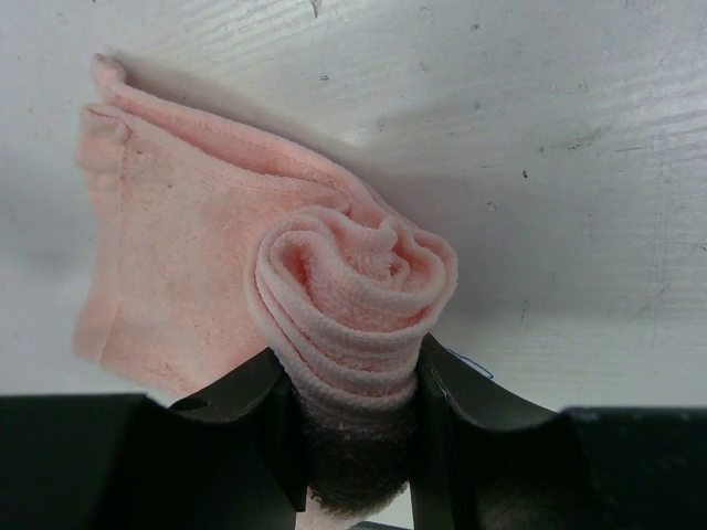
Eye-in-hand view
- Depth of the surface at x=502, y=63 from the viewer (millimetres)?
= 113
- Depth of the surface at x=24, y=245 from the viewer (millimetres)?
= 230
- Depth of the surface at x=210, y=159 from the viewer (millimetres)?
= 150
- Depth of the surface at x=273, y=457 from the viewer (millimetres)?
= 69
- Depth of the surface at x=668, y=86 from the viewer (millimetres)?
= 104
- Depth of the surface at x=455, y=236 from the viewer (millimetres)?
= 144
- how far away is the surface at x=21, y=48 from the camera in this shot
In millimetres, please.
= 161
